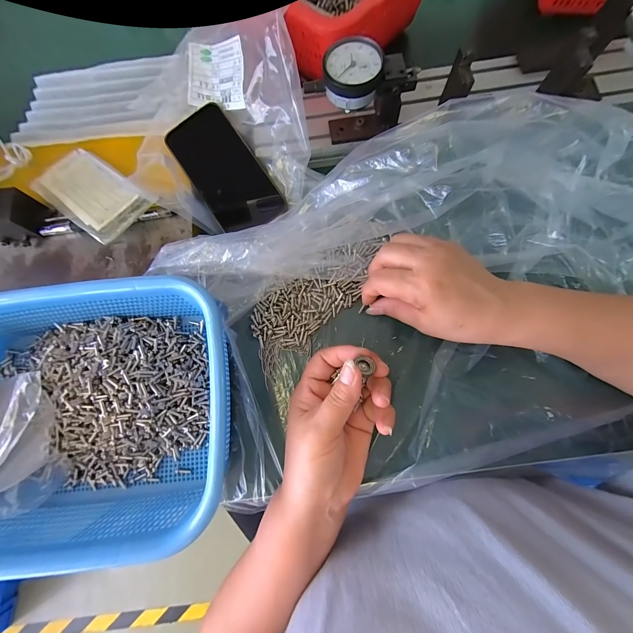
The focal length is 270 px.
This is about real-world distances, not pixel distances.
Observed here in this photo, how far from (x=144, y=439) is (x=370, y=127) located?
1.295 ft

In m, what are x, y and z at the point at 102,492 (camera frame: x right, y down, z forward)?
(-0.208, 0.170, 0.262)

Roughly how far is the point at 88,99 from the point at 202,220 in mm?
263

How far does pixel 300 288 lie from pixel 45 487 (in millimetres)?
306

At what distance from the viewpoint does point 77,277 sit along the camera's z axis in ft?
0.96

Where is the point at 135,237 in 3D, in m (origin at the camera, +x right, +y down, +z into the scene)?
(-0.201, -0.088, 0.300)

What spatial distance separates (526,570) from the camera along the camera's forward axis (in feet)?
0.51

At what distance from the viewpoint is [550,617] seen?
13.6 cm

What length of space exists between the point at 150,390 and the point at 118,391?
0.03m

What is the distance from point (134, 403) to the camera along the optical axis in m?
0.24

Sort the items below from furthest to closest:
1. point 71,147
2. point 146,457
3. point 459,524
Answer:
point 71,147 > point 146,457 > point 459,524

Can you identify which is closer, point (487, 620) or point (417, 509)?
point (487, 620)

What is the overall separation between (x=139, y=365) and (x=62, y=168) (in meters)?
0.26

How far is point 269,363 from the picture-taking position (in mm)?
281

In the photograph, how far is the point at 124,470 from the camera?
259 millimetres

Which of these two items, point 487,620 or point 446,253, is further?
point 446,253

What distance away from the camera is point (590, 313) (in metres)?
0.22

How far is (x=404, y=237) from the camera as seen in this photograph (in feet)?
0.83

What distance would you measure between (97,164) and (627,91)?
576mm

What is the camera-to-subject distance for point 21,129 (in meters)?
0.34

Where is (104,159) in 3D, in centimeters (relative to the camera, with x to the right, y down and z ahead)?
(-25.2, -18.6, 32.0)

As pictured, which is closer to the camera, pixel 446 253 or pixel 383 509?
pixel 446 253

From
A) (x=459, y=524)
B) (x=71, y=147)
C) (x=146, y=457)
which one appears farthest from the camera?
(x=71, y=147)
